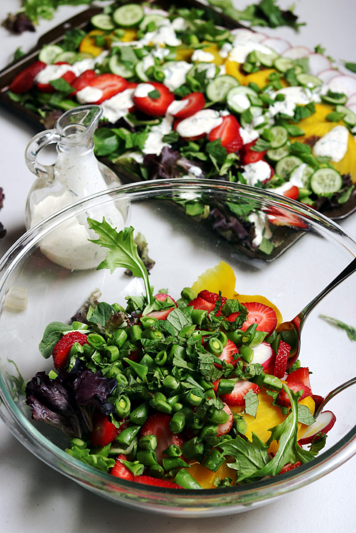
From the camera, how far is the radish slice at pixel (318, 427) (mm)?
572 mm
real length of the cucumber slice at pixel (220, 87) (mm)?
34 mm
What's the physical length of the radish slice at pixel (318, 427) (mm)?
31 mm
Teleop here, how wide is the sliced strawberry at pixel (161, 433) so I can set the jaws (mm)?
24 mm
